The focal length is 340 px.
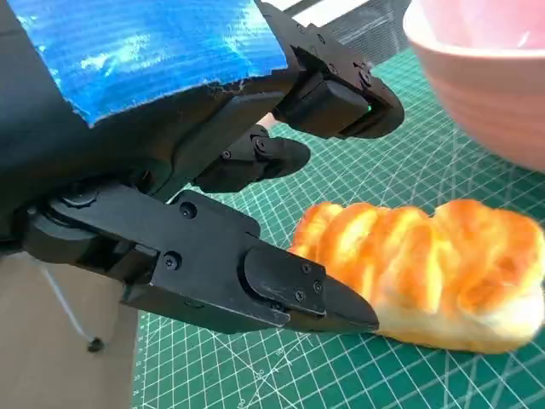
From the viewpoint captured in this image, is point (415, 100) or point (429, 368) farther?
point (415, 100)

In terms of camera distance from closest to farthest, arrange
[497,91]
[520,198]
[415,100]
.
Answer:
[497,91]
[520,198]
[415,100]

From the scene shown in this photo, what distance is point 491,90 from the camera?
0.424ft

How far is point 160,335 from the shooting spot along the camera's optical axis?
0.228 m

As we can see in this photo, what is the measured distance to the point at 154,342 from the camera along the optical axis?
8.88 inches

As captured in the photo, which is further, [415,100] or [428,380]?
[415,100]

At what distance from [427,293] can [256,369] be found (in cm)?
10.2

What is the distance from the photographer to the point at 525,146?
14.4 centimetres

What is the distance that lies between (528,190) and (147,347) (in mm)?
255

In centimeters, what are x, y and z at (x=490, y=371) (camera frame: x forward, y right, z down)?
(13.5, 8.9, 6.7)

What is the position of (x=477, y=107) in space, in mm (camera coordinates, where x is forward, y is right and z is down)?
(144, 89, -43)

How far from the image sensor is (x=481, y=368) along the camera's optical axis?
0.449 feet

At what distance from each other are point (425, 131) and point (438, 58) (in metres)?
0.142

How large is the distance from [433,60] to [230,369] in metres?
0.183

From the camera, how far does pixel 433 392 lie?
138 mm

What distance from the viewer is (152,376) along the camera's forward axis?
0.206 m

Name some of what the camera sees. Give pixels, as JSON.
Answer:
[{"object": "long bread", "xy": [426, 268]}]

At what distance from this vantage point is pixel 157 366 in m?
0.209
